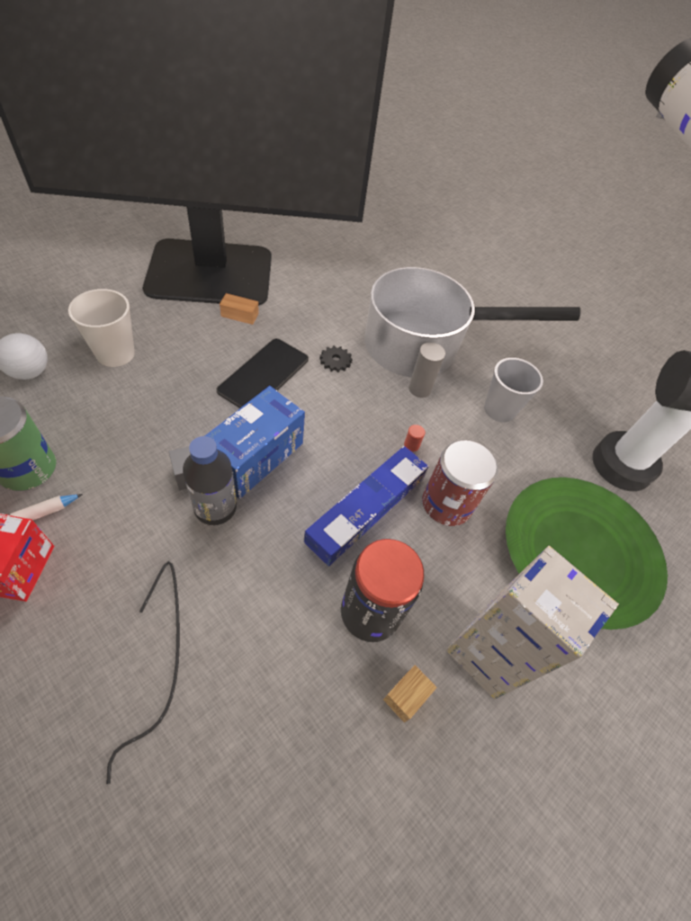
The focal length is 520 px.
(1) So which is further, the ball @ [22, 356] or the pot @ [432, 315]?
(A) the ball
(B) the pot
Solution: B
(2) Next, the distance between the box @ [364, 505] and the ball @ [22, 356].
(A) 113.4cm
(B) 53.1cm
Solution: B
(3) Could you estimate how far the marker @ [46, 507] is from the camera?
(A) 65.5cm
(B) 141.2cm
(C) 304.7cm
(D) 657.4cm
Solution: A
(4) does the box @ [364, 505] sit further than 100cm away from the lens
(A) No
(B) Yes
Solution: A
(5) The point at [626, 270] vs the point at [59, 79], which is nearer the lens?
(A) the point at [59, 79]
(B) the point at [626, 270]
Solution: A
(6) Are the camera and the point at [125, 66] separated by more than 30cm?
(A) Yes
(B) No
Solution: A
